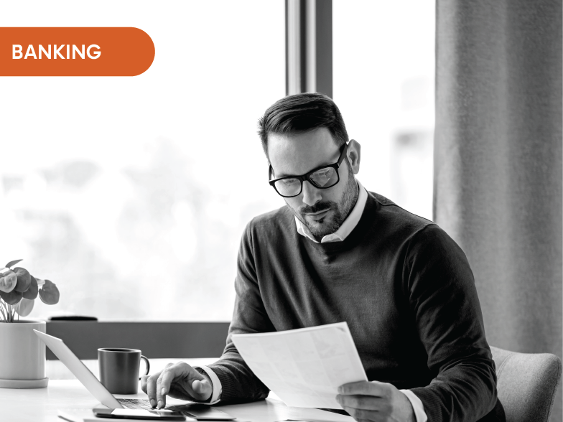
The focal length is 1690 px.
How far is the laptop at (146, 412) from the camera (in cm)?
317.5
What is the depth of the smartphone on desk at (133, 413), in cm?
302.7
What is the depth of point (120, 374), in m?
3.453
